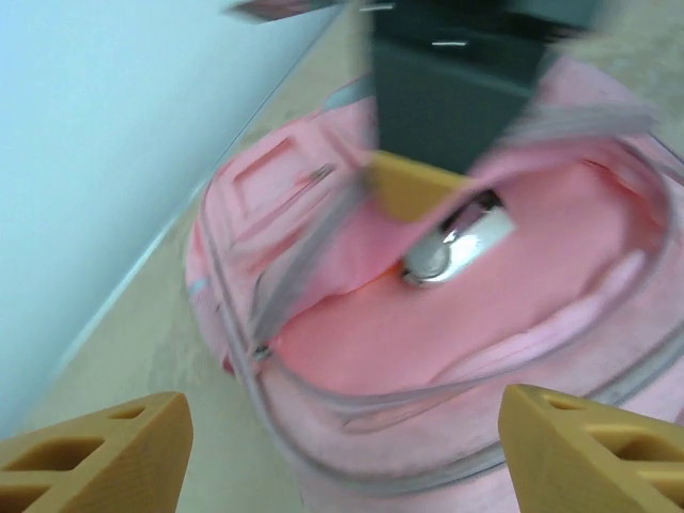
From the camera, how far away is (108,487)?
64 millimetres

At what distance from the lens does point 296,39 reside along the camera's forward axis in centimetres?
68.7

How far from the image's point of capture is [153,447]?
78 mm

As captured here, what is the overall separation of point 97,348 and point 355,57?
49.5 centimetres

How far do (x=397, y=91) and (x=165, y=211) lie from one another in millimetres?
521

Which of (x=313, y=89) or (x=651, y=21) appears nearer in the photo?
(x=651, y=21)

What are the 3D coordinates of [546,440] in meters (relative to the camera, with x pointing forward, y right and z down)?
(0.074, 0.037, 0.033)

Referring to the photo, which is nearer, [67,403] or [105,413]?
[105,413]

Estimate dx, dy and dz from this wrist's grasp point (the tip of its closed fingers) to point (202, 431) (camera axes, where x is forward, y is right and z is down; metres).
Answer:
(0.285, -0.125, 0.124)

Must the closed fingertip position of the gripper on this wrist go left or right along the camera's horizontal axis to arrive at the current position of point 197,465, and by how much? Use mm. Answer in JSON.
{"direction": "left", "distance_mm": 125}

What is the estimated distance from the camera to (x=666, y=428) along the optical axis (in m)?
0.070

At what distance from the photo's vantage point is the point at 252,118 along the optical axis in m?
0.599

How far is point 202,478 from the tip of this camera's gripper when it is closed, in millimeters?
326

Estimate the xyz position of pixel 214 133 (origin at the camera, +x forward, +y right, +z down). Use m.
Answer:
(0.621, -0.184, -0.184)

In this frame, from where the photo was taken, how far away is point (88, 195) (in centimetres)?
50.2

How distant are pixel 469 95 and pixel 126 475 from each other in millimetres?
114

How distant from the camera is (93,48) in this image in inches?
18.06

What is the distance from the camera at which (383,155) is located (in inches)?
5.36

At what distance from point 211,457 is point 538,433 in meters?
0.350

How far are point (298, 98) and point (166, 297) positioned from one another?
315 millimetres

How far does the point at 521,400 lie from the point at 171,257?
0.491m

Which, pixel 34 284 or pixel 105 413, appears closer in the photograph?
pixel 105 413

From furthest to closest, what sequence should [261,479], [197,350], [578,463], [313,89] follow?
[313,89] → [197,350] → [261,479] → [578,463]

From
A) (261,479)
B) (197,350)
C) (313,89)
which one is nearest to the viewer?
(261,479)

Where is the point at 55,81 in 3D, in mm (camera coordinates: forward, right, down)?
(440, -300, -185)

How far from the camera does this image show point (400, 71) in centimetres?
11.5

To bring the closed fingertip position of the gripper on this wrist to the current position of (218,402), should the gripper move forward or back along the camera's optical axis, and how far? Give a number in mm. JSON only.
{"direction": "forward", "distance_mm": 292}
